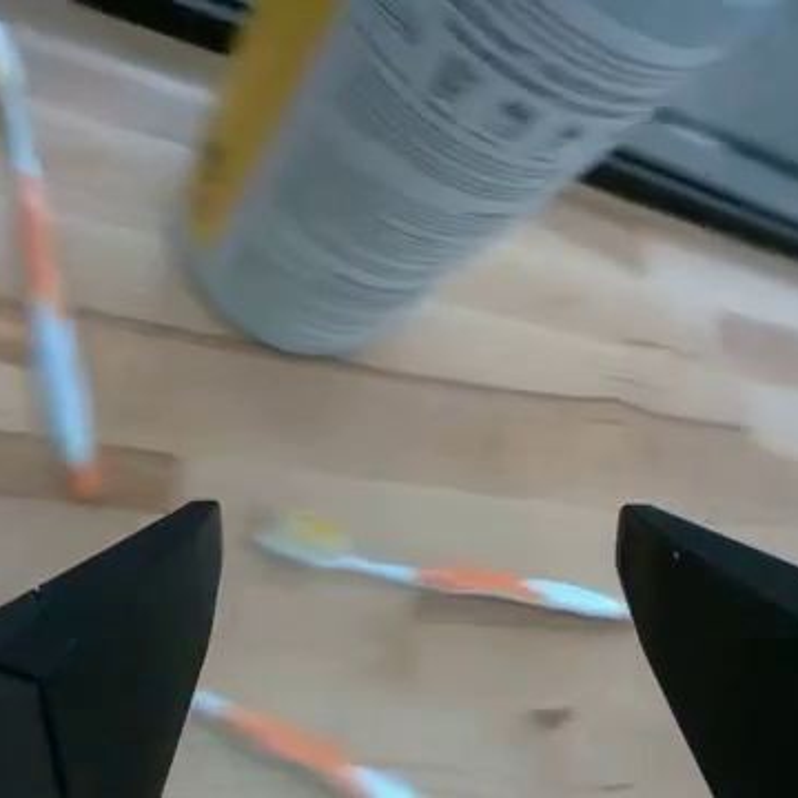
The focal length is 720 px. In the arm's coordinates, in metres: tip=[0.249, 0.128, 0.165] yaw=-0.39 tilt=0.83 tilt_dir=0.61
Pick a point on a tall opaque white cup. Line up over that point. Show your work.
Tall opaque white cup: pixel (451, 134)
Going straight down, the gripper lands at: (145, 594)
Gap right in the image ≈ 0.032 m
Gap up in the image ≈ 0.105 m
Image right, in the arm's axes = (cos(yaw), sin(yaw)) = (cos(-0.39), sin(-0.39)) = (0.925, -0.380)
Image up, in the arm's axes = (-sin(yaw), cos(yaw)) = (0.380, 0.925)
Move = gap right · image right + gap up · image up = 0.032 · (0.925, -0.380) + 0.105 · (0.380, 0.925) = (0.070, 0.085) m
Target = tip + move = (0.249, 0.128) + (0.070, 0.085) = (0.319, 0.213) m
Length of the move = √(0.070² + 0.085²) = 0.110 m
Already lined up (within 0.02 m)? 0.110 ≥ 0.02, so no
